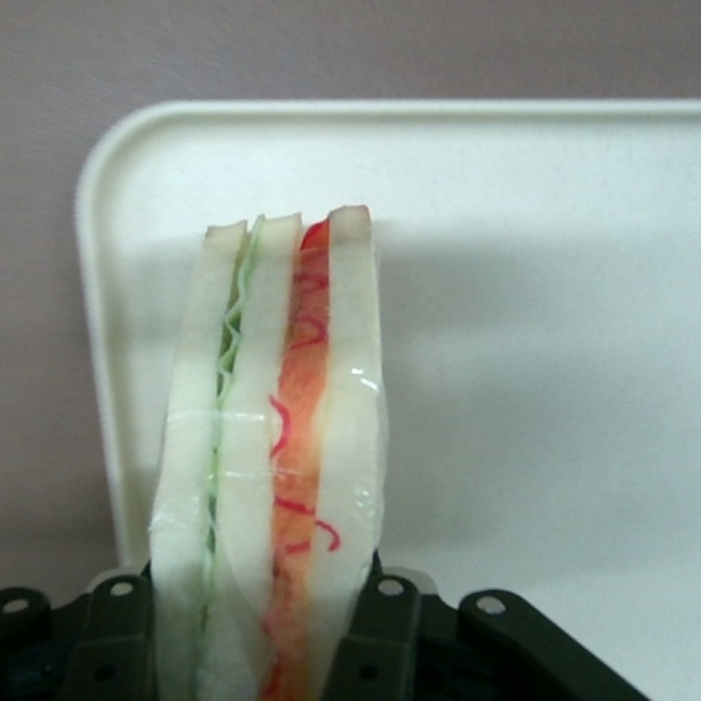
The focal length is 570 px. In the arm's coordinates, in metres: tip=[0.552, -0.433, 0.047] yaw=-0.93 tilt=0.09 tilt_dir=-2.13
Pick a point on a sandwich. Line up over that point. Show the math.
Sandwich: pixel (278, 482)
Spot straight below the gripper: (280, 466)
Offset right in the picture ≈ 0.003 m
Offset up in the picture ≈ 0.039 m (as if seen from straight overhead; perspective puts the point's pixel below the landing spot)
Picture right, in the arm's axes = (cos(yaw), sin(yaw)) = (cos(-0.93), sin(-0.93)) = (0.598, -0.802)
Picture up, in the arm's axes = (-sin(yaw), cos(yaw)) = (0.802, 0.598)
Move = offset right · picture right + offset up · picture up = 0.003 · (0.598, -0.802) + 0.039 · (0.802, 0.598) = (0.033, 0.021) m
Target = tip + move = (0.552, -0.433) + (0.033, 0.021) = (0.585, -0.412) m
Distance to move = √(0.033² + 0.021²) = 0.039 m
Lined up before the move (within 0.02 m)? 0.039 ≥ 0.02, so no
